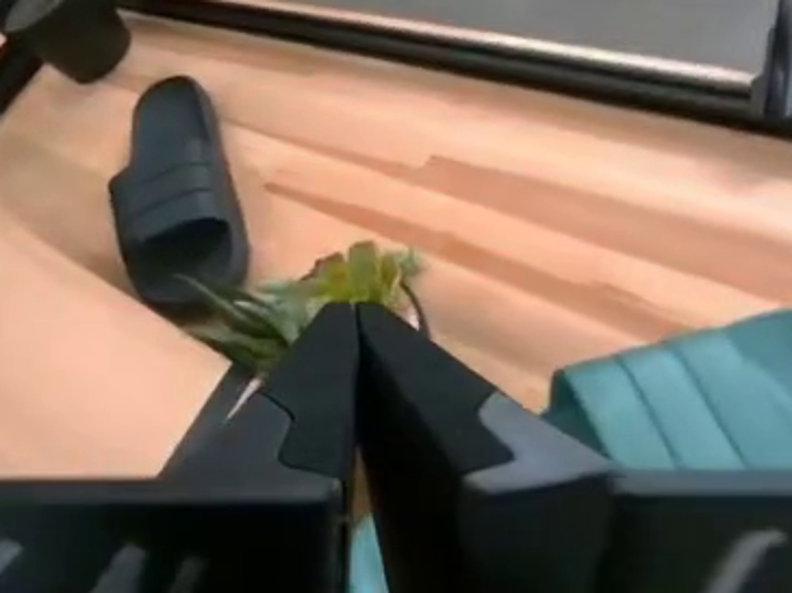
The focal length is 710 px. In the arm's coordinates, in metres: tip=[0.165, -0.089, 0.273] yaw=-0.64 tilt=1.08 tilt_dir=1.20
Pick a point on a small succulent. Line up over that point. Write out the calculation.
Small succulent: at (263, 316)
Going straight down, the gripper lands: below the image
Gap right in the image ≈ -0.126 m
Gap up in the image ≈ 0.131 m
Image right, in the arm's axes = (cos(yaw), sin(yaw)) = (cos(-0.64), sin(-0.64)) = (0.802, -0.597)
Image up, in the arm's axes = (-sin(yaw), cos(yaw)) = (0.597, 0.802)
Move = gap right · image right + gap up · image up = -0.126 · (0.802, -0.597) + 0.131 · (0.597, 0.802) = (-0.023, 0.180) m
New position = tip + move = (0.165, -0.089) + (-0.023, 0.180) = (0.142, 0.091) m
Distance to move = √((-0.023)² + 0.180²) = 0.181 m
Lined up before the move (within 0.02 m)? 0.181 ≥ 0.02, so no
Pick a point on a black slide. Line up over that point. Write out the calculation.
Black slide: at (181, 229)
Going straight down, the gripper lands: below the image
Gap right in the image ≈ -0.220 m
Gap up in the image ≈ 0.247 m
Image right, in the arm's axes = (cos(yaw), sin(yaw)) = (cos(-0.64), sin(-0.64)) = (0.802, -0.597)
Image up, in the arm's axes = (-sin(yaw), cos(yaw)) = (0.597, 0.802)
Move = gap right · image right + gap up · image up = -0.220 · (0.802, -0.597) + 0.247 · (0.597, 0.802) = (-0.029, 0.329) m
New position = tip + move = (0.165, -0.089) + (-0.029, 0.329) = (0.136, 0.240) m
Distance to move = √((-0.029)² + 0.329²) = 0.330 m
Lined up before the move (within 0.02 m)? 0.330 ≥ 0.02, so no
